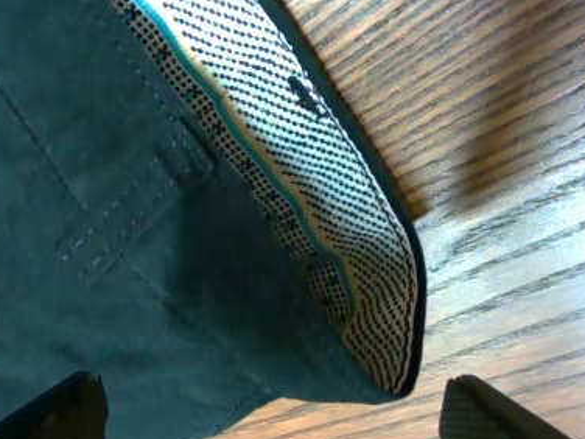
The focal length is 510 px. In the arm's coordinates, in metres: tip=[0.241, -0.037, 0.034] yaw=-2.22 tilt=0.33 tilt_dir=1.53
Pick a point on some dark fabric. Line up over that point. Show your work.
Dark fabric: at (25, 242)
Where the gripper would land: (315, 266)
Gap right in the image ≈ -0.085 m
Gap up in the image ≈ -0.008 m (as if seen from straight overhead; perspective puts the point's pixel above the landing spot)
Image right, in the arm's axes = (cos(yaw), sin(yaw)) = (cos(-2.22), sin(-2.22)) = (-0.605, -0.797)
Image up, in the arm's axes = (-sin(yaw), cos(yaw)) = (0.797, -0.605)
Move = gap right * image right + gap up * image up = -0.085 * (-0.605, -0.797) + (-0.008) * (0.797, -0.605) = (0.045, 0.073) m
Goal = tip + move = (0.241, -0.037) + (0.045, 0.073) = (0.286, 0.036) m
Length of the move = sqrt(0.045^2 + 0.073^2) = 0.086 m
Lined up to begin with (within 0.02 m)? 0.086 >= 0.02, so no
